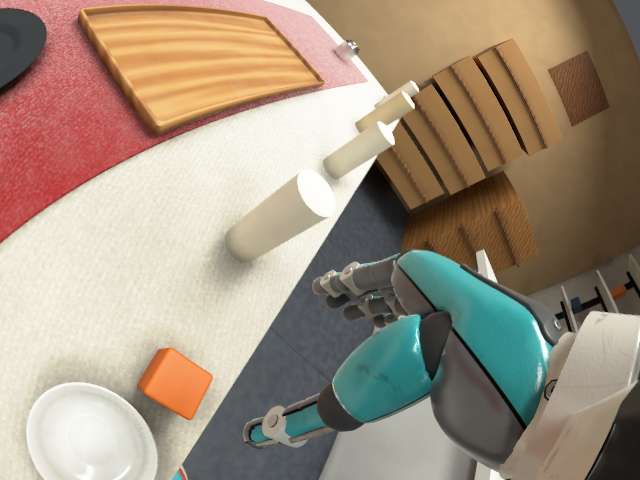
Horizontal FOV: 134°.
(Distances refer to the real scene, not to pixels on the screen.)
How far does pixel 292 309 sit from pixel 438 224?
1782 millimetres

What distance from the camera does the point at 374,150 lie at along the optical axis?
0.523m

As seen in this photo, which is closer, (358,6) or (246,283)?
(246,283)

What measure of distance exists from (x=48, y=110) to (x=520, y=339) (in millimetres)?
430

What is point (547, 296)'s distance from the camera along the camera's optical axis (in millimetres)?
2801

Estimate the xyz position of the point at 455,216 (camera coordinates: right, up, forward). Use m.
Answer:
(1.287, 0.223, 2.370)

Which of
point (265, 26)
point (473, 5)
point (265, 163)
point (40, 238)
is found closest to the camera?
point (40, 238)

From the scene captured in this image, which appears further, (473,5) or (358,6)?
(358,6)

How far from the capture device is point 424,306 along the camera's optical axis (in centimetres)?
6.1

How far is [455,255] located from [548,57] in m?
2.295

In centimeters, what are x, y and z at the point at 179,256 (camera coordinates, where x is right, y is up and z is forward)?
(-16.0, -1.9, 28.3)

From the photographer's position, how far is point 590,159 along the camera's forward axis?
1853mm

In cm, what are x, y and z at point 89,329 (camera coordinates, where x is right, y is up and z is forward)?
(-21.5, -8.3, 18.1)

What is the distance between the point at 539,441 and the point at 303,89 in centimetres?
76.1

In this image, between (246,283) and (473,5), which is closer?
(246,283)

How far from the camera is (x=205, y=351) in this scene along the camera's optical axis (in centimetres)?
26.3

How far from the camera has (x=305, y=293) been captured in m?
1.470

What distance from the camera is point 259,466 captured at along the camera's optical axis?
0.860 m

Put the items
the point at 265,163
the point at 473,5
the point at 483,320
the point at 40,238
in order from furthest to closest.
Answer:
the point at 473,5 > the point at 265,163 > the point at 40,238 > the point at 483,320

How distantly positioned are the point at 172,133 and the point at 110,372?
308 mm

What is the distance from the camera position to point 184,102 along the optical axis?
0.345 metres

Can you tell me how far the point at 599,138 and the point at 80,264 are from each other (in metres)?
3.751

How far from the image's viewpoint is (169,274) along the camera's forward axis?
0.266 meters
